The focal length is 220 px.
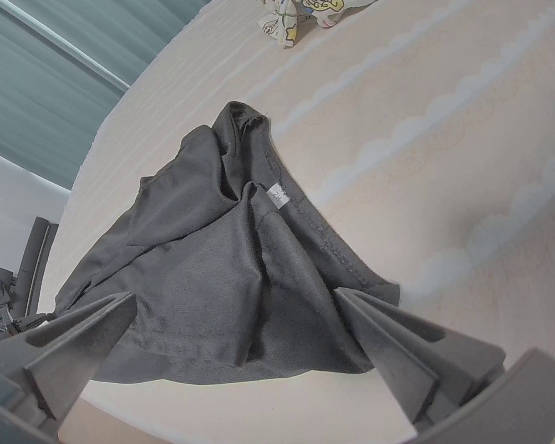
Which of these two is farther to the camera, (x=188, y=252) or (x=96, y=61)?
(x=96, y=61)

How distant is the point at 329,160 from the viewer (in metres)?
0.148

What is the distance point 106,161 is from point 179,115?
422mm

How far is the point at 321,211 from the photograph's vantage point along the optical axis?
5.51 inches

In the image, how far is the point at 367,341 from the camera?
0.264ft

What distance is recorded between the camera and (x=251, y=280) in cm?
12.5

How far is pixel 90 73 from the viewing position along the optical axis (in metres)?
0.946

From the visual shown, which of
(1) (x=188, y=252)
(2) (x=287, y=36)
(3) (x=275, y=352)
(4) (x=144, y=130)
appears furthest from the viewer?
(4) (x=144, y=130)

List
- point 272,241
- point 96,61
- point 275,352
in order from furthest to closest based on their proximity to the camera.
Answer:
1. point 96,61
2. point 272,241
3. point 275,352

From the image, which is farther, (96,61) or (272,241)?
(96,61)

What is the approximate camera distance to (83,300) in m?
0.245

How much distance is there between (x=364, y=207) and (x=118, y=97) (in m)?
1.905

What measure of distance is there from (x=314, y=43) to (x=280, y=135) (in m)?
0.128

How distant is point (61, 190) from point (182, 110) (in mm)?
2646

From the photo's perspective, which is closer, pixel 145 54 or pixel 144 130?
pixel 144 130

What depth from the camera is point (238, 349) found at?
0.353 ft

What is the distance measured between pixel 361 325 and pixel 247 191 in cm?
11.1

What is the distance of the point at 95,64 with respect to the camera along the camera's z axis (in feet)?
2.969

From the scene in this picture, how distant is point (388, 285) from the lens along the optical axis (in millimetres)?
104

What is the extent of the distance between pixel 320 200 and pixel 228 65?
0.283 m

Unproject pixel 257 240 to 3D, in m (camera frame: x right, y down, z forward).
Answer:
(-0.012, 0.012, 0.140)

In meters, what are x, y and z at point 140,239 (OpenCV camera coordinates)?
(-0.146, 0.024, 0.205)

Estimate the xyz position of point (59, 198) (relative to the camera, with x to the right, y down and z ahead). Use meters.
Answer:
(-2.389, -0.173, 1.614)
